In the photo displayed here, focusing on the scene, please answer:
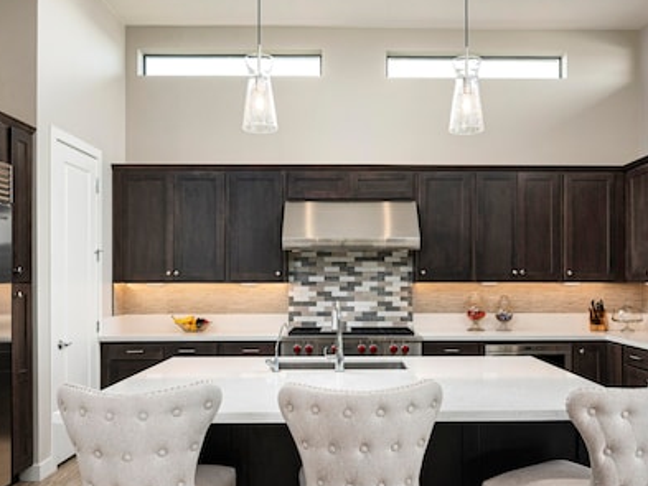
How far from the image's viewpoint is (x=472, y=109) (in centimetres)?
312

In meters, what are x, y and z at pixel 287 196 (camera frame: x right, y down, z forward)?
(-0.31, -0.40, 5.87)

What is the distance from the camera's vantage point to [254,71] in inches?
118

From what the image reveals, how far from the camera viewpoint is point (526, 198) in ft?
19.1

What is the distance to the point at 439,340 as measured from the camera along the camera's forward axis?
5457 mm

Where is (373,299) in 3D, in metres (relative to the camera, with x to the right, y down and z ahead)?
(0.45, 0.51, 6.02)

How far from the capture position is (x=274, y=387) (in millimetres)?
2857

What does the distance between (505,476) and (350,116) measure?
14.1 feet

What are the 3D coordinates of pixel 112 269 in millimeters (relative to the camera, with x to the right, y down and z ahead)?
(-1803, 232, 5849)

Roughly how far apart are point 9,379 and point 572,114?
16.7ft

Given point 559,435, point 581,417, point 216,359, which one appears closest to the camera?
point 581,417

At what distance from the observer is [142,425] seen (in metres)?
2.08

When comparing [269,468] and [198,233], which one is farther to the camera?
[198,233]

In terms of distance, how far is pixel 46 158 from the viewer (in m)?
4.56

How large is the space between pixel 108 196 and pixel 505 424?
4180 millimetres

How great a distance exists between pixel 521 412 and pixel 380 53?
4.50 metres

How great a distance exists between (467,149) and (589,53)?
4.70 feet

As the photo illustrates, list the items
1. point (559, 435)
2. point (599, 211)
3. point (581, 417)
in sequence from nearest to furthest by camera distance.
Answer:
point (581, 417)
point (559, 435)
point (599, 211)

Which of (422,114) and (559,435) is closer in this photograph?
(559,435)

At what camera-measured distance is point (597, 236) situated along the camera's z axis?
5.77 meters

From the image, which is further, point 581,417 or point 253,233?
point 253,233

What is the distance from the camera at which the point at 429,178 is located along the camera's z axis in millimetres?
5846

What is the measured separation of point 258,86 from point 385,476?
5.80 feet
